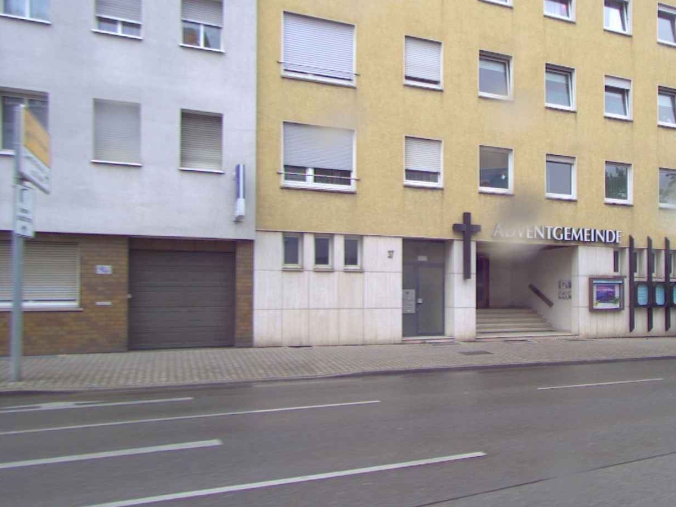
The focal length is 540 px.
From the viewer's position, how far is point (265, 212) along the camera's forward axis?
14.9 meters

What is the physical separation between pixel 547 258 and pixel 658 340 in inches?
198

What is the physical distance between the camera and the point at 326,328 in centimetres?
1524

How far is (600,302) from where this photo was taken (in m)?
17.7

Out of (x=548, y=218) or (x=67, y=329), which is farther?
(x=548, y=218)

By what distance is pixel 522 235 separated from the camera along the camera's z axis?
1700cm

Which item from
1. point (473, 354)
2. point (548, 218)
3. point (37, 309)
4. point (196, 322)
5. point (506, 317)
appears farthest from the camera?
point (506, 317)

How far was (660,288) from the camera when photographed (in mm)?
18344

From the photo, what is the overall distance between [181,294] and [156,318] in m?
0.83

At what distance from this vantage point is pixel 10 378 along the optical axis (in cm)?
1011

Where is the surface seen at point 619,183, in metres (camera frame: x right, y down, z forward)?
(10.37, -2.53, 18.94)

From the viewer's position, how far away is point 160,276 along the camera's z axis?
14.6 m

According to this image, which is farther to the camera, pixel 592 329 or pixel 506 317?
pixel 506 317

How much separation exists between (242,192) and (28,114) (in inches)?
192

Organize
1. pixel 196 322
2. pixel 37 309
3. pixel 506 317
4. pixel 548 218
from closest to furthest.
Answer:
pixel 37 309 → pixel 196 322 → pixel 548 218 → pixel 506 317

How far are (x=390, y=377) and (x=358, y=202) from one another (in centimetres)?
493

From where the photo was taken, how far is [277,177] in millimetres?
15082

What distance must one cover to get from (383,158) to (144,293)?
7.28m

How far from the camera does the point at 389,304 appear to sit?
1575 centimetres

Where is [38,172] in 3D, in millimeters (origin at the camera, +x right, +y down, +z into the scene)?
(-5802, -1503, 11785)

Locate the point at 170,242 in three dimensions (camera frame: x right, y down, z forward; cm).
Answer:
(-417, -25, 1465)

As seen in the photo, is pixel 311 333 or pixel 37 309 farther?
pixel 311 333

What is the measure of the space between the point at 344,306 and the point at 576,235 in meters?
8.41
